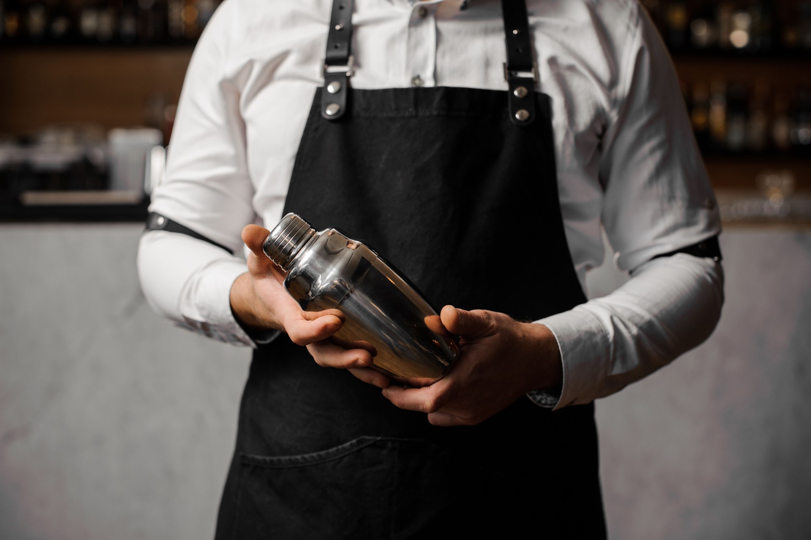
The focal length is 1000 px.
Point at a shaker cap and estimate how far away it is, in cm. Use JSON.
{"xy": [287, 239], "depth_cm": 88.9}
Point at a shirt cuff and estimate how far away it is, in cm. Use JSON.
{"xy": [576, 359], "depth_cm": 101.1}
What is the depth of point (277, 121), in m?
1.095
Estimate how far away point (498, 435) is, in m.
1.066
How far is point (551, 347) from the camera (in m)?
0.996
